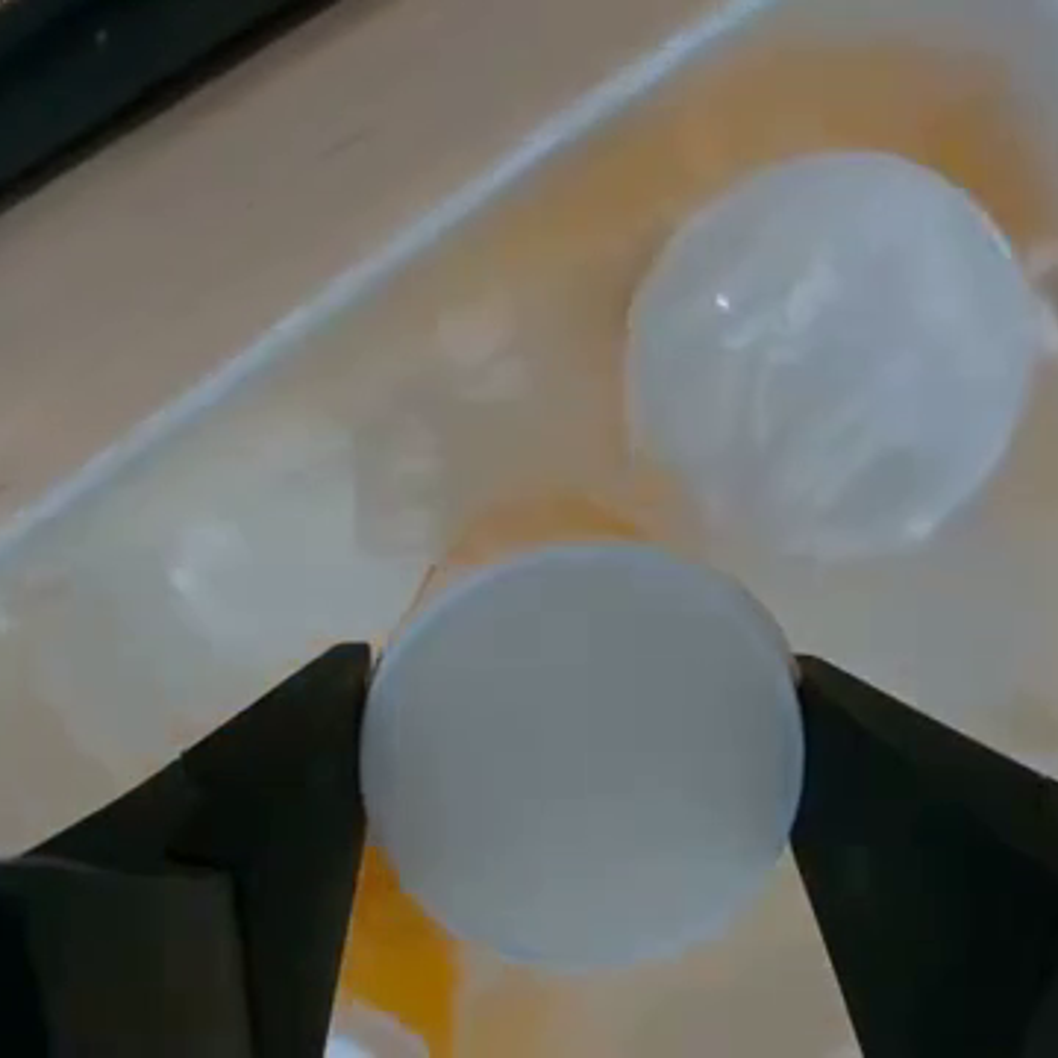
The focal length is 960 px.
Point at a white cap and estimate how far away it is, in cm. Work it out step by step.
Pixel: (583, 721)
Edges: (362, 756), (800, 756)
Apparent size = 800 − 362 = 438 px
True size ≈ 4.2 cm
Depth = focal length × true size / apparent size = 960 × 4.2 / 438 = 9.2 cm
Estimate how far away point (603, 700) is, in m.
0.090
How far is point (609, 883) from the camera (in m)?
0.093
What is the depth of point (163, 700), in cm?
19.1
